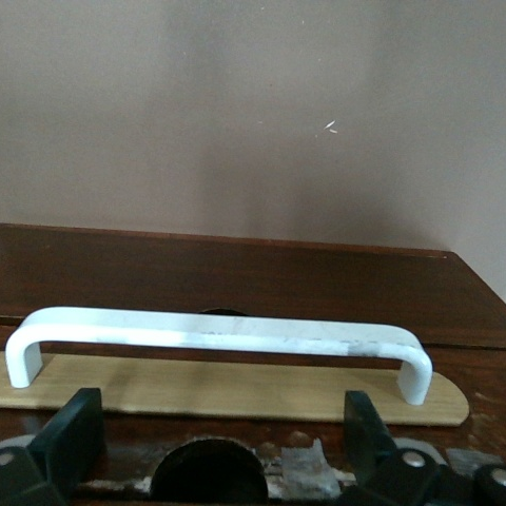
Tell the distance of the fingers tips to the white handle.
Approximately 75 millimeters.
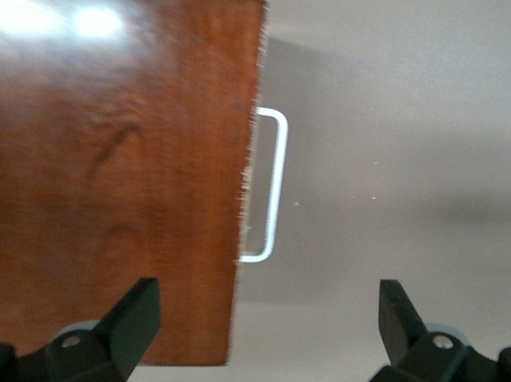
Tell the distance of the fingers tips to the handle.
Approximately 417 millimeters.
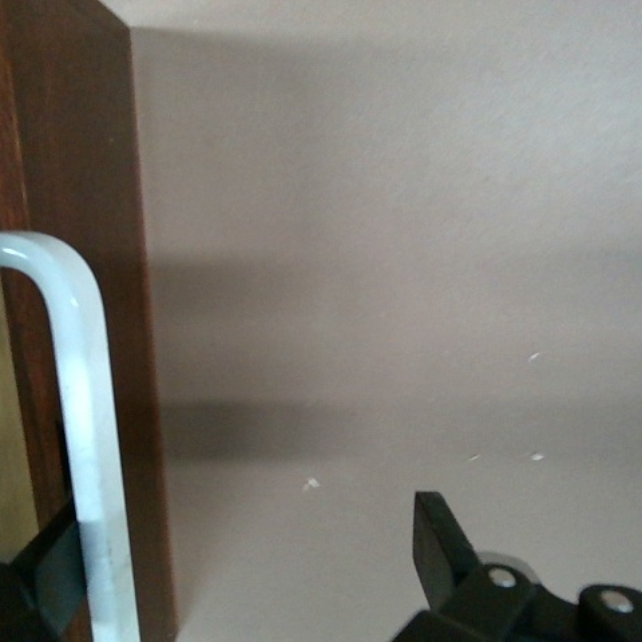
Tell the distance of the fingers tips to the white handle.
Approximately 98 millimeters.
